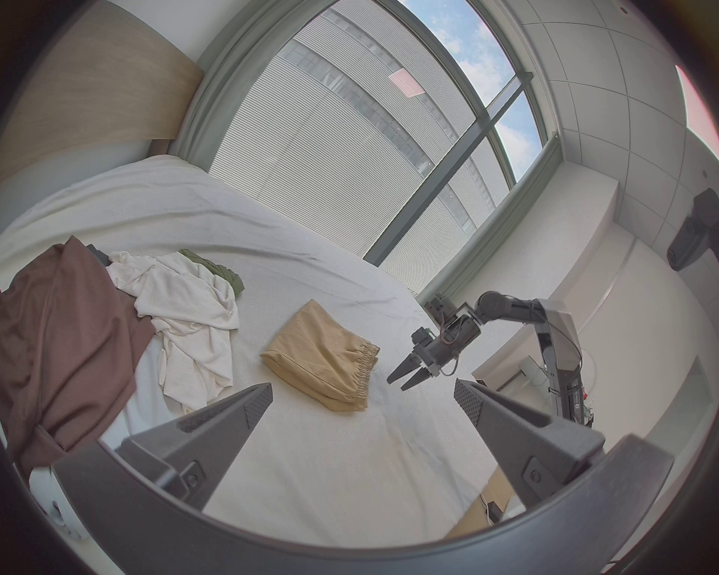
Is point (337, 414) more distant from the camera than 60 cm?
no
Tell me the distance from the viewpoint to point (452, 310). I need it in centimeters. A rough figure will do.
37 cm
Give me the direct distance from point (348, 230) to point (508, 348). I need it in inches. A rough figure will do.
80 in
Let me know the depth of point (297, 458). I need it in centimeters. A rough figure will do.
23 cm
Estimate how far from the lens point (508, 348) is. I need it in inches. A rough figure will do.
67 in
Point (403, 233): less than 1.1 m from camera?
no
